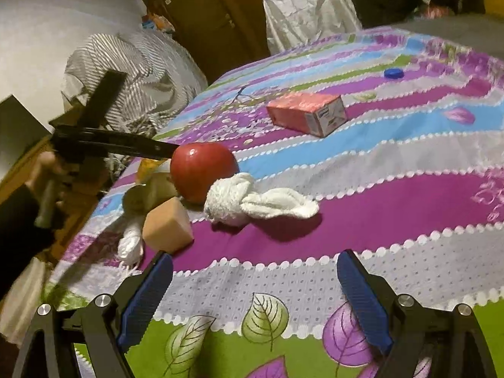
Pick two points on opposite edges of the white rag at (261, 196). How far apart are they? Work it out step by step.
Actual size ~ 7.9 cm
Opposite edges: (204, 203), (299, 192)
Size in pixels = sqrt((299 - 204)**2 + (203 - 192)**2) = 96 px
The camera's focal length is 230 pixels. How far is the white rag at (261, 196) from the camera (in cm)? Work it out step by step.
Distance from the camera = focal length * actual size / size in pixels = 230 * 7.9 / 96 = 18.9 cm
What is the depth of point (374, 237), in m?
0.128
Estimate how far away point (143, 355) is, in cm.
11.8
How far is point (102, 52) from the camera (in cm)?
111.5
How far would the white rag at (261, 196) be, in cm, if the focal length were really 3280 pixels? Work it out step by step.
Distance from the camera = focal length * actual size / size in pixels = 3280 * 7.9 / 96 = 269.9 cm
